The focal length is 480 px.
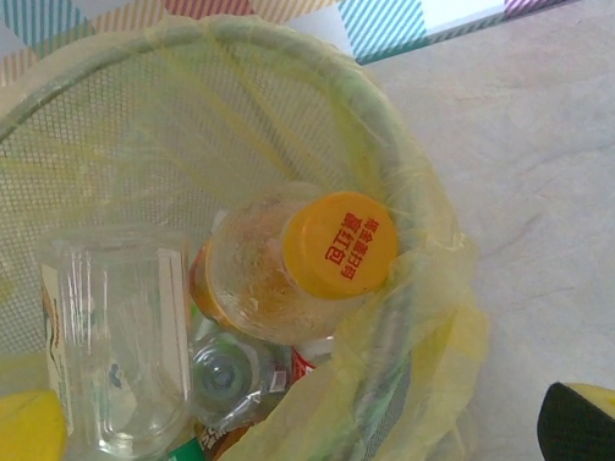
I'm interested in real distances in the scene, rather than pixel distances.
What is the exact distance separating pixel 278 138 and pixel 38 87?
5.33 inches

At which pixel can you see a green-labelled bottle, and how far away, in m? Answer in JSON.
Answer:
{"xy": [116, 339], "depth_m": 0.208}

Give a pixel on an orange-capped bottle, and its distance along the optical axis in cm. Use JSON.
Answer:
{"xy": [336, 243], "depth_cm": 13.8}

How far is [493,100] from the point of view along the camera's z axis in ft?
1.617

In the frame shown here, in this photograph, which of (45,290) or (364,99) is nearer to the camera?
(364,99)

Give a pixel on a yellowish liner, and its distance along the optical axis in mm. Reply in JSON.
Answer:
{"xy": [422, 339], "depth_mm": 139}

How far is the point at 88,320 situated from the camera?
0.666ft

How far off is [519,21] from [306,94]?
16.56 inches

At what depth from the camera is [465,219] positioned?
44.3cm

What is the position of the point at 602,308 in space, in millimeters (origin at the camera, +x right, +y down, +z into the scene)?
(226, 60, 372)

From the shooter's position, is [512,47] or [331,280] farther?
[512,47]

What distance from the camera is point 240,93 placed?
0.257m

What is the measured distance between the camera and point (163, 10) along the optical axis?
521 millimetres

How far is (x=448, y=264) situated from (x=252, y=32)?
14.1cm

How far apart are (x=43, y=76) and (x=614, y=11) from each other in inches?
20.94

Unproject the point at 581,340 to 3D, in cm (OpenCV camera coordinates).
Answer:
(20.7, 8.3, 36.7)

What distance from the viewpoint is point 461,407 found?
0.142m

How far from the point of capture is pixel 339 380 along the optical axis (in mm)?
138

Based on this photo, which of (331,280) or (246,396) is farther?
(246,396)

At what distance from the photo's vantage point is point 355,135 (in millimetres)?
183
